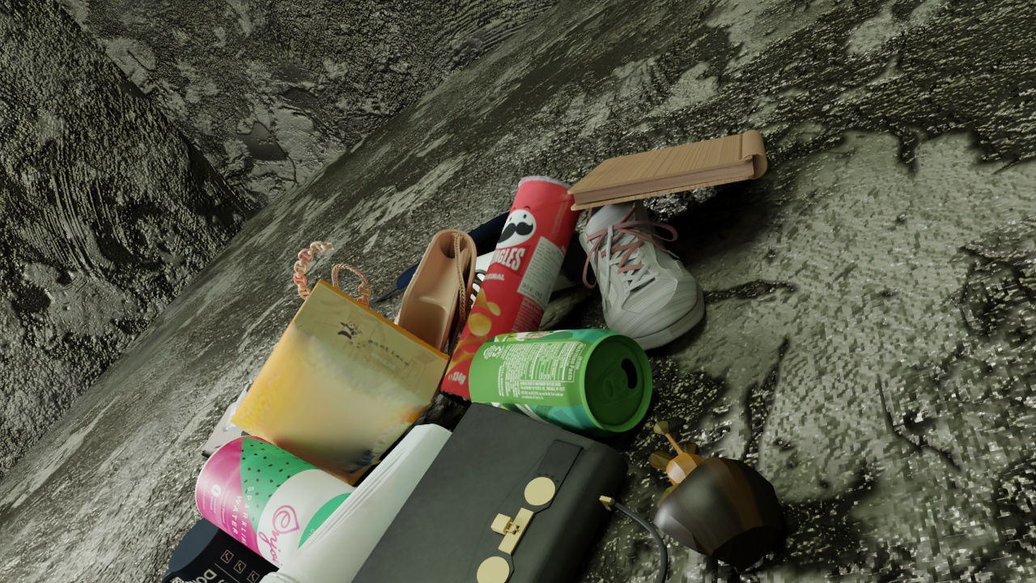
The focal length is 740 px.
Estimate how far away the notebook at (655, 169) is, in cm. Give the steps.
Opposite edges: (569, 191), (765, 152)
Actual span across the line of sight ~ 19.5 cm
Span in the image = sqrt((765 - 569)**2 + (191 - 152)**2) = 200 px
Distance from the camera = focal length * actual span / span in the image = 740 * 19.5 / 200 = 72.2 cm
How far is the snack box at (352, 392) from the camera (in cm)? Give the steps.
Opposite edges: (386, 318), (301, 459)
Actual span across the line of sight ~ 16.1 cm
Span in the image = sqrt((386 - 301)**2 + (459 - 318)**2) = 165 px
Distance from the camera = focal length * actual span / span in the image = 740 * 16.1 / 165 = 72.2 cm
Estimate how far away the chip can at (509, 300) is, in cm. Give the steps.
Opposite edges: (553, 179), (466, 399)
Actual span across the line of sight ~ 22.9 cm
Span in the image = sqrt((553 - 466)**2 + (399 - 179)**2) = 237 px
Distance from the camera = focal length * actual span / span in the image = 740 * 22.9 / 237 = 71.5 cm
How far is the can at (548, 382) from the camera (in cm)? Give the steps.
Opposite edges: (478, 349), (650, 400)
Actual span across the line of sight ~ 14.7 cm
Span in the image = sqrt((650 - 478)**2 + (400 - 349)**2) = 179 px
Distance from the camera = focal length * actual span / span in the image = 740 * 14.7 / 179 = 60.8 cm
